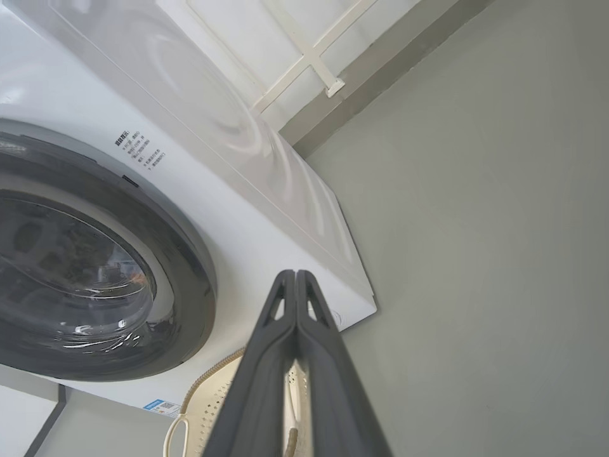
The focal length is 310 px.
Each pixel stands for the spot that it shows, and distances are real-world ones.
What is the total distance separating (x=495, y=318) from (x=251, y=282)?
0.328 metres

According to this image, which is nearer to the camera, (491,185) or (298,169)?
(491,185)

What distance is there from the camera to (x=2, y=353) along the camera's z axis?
445 mm

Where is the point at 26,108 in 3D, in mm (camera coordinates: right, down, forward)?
(-262, -114, 268)

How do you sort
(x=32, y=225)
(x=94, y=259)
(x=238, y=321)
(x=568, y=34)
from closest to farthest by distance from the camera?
(x=32, y=225), (x=94, y=259), (x=238, y=321), (x=568, y=34)

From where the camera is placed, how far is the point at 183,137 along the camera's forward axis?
328 mm

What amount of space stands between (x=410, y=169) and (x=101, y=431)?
1.233 meters

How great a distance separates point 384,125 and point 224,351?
703 mm

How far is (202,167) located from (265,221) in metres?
0.100

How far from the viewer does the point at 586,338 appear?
1.118 ft

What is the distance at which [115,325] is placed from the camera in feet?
1.551

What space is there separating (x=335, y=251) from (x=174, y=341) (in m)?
0.283

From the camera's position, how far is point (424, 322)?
0.475 m

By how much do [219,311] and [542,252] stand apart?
0.461m

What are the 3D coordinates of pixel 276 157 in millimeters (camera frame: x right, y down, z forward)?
(-49, -127, 555)

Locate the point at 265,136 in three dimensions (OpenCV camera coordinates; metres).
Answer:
(-0.073, -0.175, 0.584)

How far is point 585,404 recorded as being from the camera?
0.311 meters

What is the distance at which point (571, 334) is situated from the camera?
35.1 cm

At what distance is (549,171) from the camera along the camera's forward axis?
48.1cm

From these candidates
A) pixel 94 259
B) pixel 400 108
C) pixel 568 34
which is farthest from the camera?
pixel 400 108

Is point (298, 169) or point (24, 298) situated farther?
point (298, 169)

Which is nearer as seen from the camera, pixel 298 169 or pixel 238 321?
pixel 238 321

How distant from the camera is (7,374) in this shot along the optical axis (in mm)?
1190
